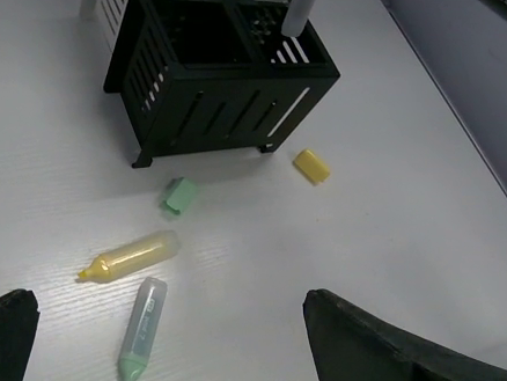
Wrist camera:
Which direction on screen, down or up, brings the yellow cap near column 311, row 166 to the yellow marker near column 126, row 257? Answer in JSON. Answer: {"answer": "down"}
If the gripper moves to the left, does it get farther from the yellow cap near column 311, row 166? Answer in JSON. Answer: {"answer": true}
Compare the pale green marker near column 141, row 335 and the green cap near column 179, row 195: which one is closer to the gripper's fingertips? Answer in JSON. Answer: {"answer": "pale green marker"}
